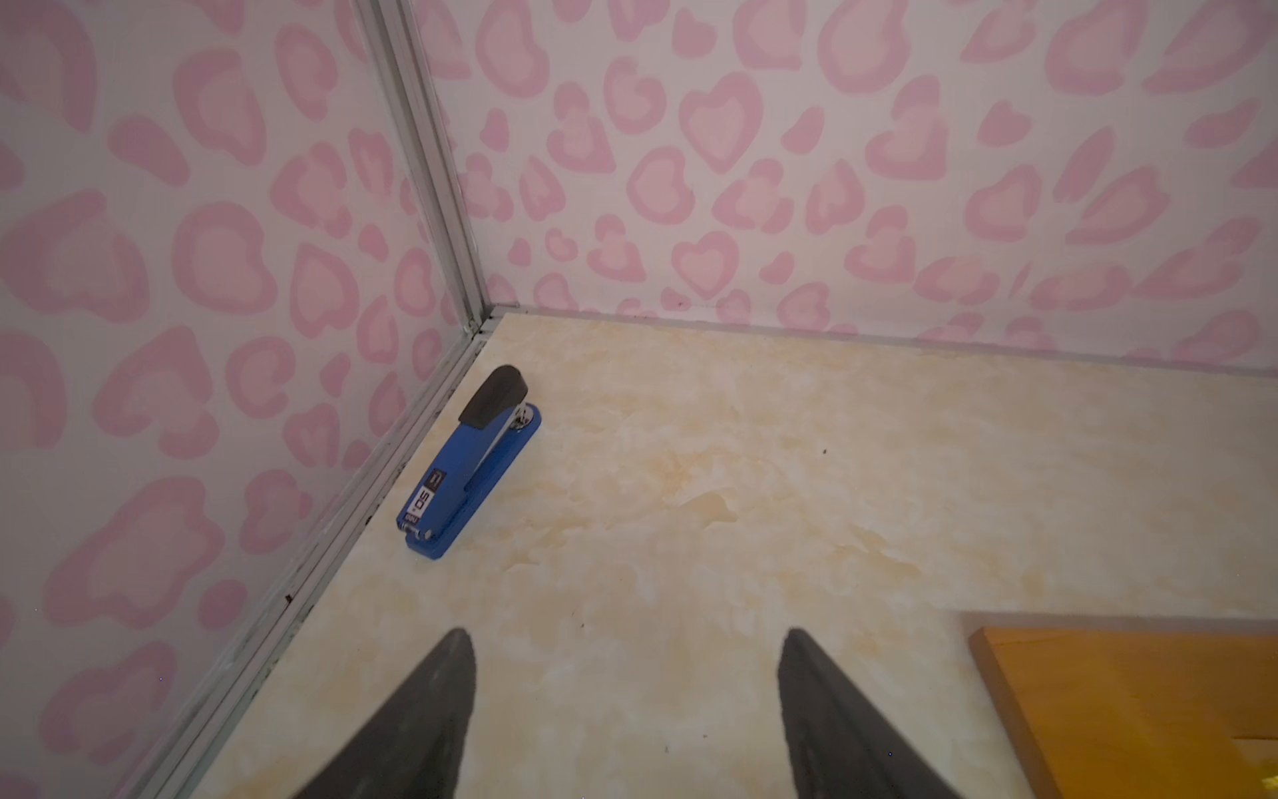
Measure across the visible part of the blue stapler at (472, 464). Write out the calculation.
True size ≈ 5.1 cm
Edges: (445, 444), (496, 483)
Size in the image = √((496 − 445)² + (483 − 444)²) = 64 px
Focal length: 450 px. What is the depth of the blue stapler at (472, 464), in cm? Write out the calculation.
Depth = focal length × true size / size in the image = 450 × 5.1 / 64 = 35.9 cm
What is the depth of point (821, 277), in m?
0.48
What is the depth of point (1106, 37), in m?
0.33
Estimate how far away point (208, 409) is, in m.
0.31
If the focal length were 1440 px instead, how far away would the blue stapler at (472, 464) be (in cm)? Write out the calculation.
Depth = focal length × true size / size in the image = 1440 × 5.1 / 64 = 114.7 cm
